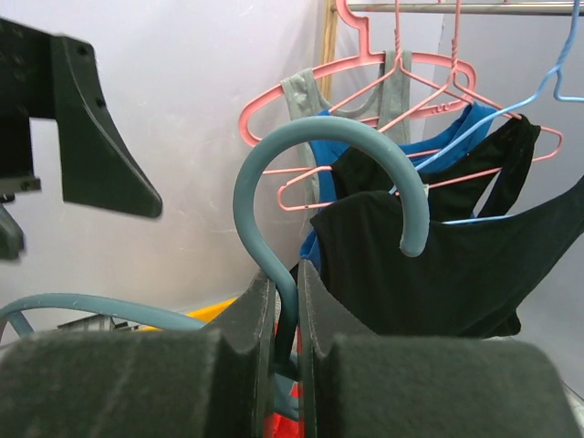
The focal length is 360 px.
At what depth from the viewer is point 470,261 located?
387 millimetres

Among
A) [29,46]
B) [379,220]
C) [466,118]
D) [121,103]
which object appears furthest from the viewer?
[121,103]

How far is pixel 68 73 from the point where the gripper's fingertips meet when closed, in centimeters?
17.3

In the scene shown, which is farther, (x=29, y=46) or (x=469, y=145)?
(x=469, y=145)

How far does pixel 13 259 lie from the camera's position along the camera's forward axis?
0.130 metres

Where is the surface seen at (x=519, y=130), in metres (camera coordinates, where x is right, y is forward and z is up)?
(0.277, 0.432, 0.113)

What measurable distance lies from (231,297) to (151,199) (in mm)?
679

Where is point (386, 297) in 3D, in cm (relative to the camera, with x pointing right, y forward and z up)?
(11.0, 41.9, -8.7)

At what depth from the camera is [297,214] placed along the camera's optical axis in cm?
80.5

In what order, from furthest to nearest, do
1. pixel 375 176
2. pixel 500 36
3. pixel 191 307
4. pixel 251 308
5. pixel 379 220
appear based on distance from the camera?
1. pixel 191 307
2. pixel 500 36
3. pixel 375 176
4. pixel 379 220
5. pixel 251 308

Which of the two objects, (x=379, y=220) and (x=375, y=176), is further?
(x=375, y=176)

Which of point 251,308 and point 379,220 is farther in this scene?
point 379,220

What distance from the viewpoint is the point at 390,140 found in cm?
9.5

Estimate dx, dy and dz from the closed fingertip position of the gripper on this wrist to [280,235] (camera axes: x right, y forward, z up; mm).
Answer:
(-25, 667, -10)

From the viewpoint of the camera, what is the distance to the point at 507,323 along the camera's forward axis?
0.489 meters

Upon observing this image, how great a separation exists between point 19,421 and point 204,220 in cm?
71.3

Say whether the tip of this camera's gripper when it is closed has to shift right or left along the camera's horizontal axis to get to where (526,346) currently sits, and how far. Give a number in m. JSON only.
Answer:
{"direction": "right", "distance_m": 0.024}

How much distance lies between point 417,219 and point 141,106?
0.586 meters

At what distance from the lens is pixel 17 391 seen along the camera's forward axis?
1.23 inches

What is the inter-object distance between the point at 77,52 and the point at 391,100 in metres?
0.473

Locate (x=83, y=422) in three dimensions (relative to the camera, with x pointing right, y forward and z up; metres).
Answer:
(-0.018, 0.030, -0.017)

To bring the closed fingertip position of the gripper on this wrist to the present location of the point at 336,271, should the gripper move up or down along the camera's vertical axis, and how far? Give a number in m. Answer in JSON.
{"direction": "down", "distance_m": 0.034}

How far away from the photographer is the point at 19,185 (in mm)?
213

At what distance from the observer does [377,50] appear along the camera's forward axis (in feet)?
2.224

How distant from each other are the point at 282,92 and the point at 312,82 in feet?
0.155

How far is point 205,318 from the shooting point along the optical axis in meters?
0.672

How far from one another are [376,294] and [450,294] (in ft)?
0.283
